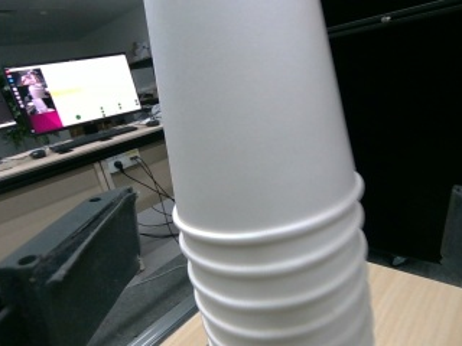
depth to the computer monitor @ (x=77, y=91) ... 1.6 m.
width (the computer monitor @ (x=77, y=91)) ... 0.3 m.
